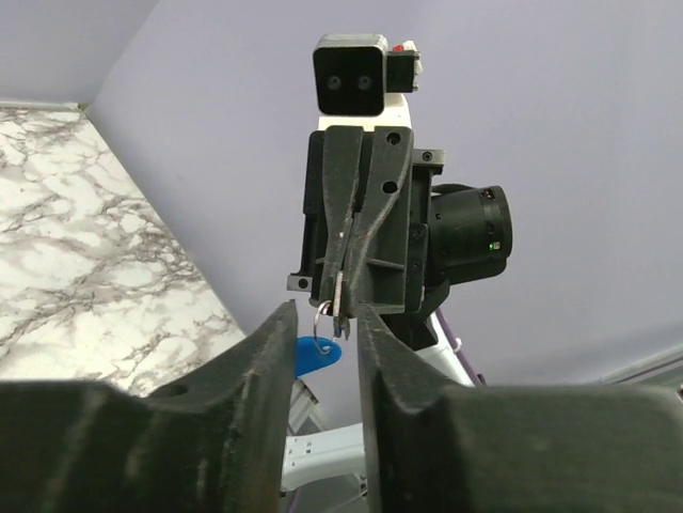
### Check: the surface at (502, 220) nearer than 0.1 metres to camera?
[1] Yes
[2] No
2

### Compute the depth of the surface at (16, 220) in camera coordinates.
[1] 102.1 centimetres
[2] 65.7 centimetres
2

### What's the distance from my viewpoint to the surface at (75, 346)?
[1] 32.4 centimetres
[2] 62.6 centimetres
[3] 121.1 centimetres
2

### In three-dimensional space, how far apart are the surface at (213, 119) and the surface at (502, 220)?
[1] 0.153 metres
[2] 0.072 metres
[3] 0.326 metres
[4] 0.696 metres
4

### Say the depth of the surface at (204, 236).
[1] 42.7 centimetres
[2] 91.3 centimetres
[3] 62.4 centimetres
2

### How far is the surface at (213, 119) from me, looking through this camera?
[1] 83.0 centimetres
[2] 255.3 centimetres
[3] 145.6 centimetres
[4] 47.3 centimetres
1

